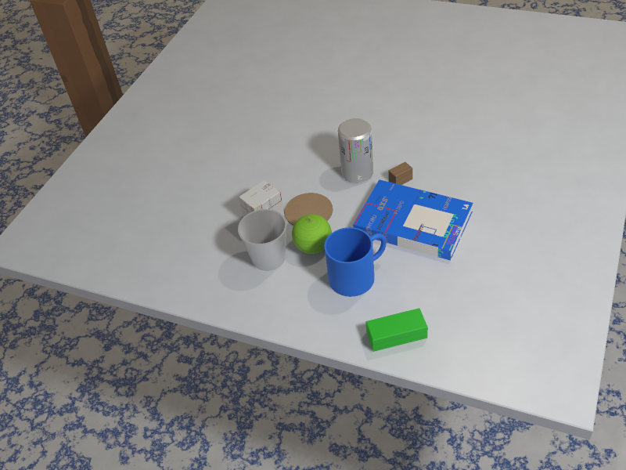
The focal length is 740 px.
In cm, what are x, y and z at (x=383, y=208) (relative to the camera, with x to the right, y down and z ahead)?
(13.6, -5.1, 142.5)

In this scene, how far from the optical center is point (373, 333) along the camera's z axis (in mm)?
1221

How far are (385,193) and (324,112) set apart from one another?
0.33 m

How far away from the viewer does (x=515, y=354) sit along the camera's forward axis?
1208mm

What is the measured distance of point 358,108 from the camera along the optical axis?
1685 mm

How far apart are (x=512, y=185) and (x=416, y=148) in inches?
8.66

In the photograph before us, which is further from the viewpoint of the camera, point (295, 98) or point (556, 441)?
point (556, 441)

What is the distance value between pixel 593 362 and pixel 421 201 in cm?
43.5

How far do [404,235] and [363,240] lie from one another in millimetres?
99

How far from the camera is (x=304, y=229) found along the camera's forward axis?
4.438ft

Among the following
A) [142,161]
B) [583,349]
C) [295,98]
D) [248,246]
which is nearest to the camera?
[583,349]

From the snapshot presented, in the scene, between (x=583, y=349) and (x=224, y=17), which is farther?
(x=224, y=17)

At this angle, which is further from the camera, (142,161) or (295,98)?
(295,98)

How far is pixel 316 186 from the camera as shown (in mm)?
1524

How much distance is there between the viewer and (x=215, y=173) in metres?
1.58

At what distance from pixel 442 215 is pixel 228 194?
0.44m

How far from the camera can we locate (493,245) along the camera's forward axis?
53.93 inches

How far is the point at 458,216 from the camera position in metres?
1.39

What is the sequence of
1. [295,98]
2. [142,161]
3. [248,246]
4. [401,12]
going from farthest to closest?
[401,12] > [295,98] > [142,161] > [248,246]

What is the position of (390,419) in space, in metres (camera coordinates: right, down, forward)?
(0.225, 0.533, 2.140)

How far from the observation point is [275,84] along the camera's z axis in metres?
1.78

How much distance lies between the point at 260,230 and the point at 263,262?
0.228ft

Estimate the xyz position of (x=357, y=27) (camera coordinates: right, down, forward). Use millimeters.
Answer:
(114, -535, 1913)
